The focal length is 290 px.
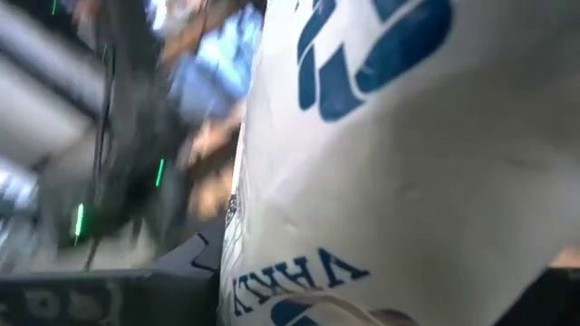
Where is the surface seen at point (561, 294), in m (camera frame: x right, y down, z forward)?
(0.034, 0.017, 0.037)

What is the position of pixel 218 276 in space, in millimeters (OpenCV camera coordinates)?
(-14, 23, 58)

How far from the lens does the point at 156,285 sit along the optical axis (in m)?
0.036

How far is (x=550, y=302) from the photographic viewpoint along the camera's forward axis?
38mm

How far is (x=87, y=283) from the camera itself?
0.034m

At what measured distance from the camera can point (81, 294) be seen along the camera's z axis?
0.035 meters

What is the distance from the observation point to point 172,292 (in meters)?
0.040

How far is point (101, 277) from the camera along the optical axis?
0.035 metres

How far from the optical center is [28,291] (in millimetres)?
34

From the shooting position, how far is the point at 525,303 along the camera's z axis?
4.2 centimetres

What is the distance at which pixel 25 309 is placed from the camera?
0.035 metres

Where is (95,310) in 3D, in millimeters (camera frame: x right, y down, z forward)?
(-24, 18, 36)
